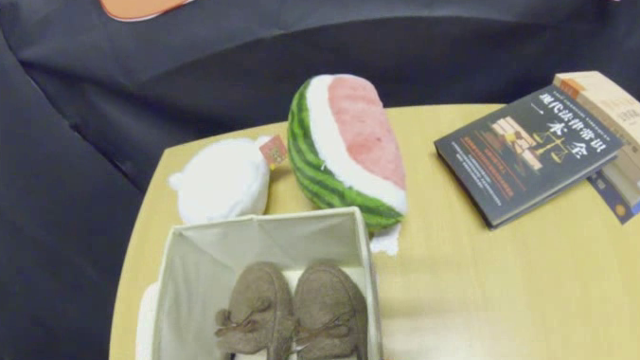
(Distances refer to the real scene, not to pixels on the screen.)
### The spot at column 495, row 338 and the spot at column 132, row 103: distance?
34.7 inches

### The spot at column 414, row 15 and the open storage box at column 181, row 285: distance?
25.1 inches

### The spot at column 549, row 283 and the spot at column 446, row 228: distance?
6.9 inches

### The spot at column 113, row 159 and the spot at column 448, row 86: distance?
36.1 inches

### i need the depth for the open storage box at column 181, row 285
10.1 inches

### Work out how far the spot at column 448, row 86 is from the camera's viewpoint.
24.9 inches

### In this picture, how far from the camera is the spot at column 132, row 103?
24.8 inches

### Camera distance of the spot at column 414, row 15?
19.9 inches

